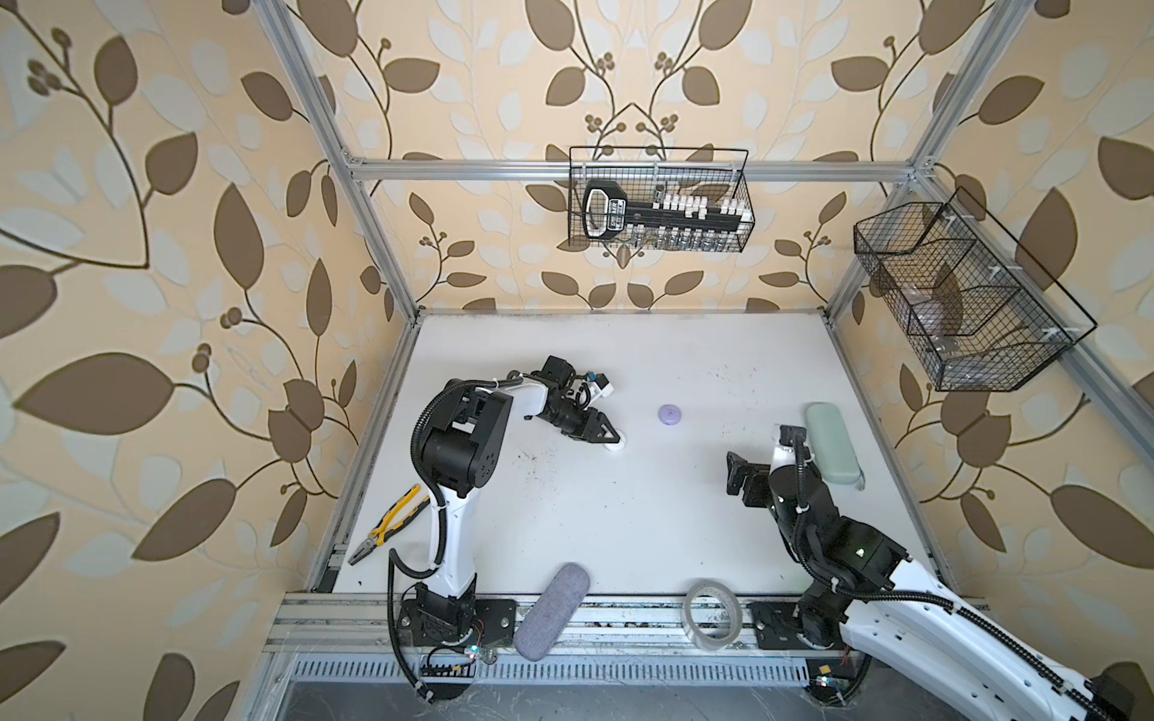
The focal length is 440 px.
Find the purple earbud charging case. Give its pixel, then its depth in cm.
(669, 414), 100.0 cm
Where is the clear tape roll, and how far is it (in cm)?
(701, 640), 70.9 cm
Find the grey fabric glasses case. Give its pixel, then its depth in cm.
(564, 593), 75.2 cm
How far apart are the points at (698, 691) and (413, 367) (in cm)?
91.5
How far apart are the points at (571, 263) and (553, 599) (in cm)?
76.0
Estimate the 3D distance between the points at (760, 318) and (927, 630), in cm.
83.0
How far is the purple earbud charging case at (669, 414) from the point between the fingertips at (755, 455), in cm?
24.5
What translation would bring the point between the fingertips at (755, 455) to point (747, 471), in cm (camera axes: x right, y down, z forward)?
-4.4, 0.6, -8.4
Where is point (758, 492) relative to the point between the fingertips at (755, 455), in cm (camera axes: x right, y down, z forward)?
-2.8, 3.9, -9.1
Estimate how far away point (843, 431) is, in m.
0.969
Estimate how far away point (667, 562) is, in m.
0.820
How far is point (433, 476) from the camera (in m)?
0.583
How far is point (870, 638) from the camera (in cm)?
59.9
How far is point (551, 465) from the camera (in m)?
0.945
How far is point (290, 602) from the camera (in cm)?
78.9
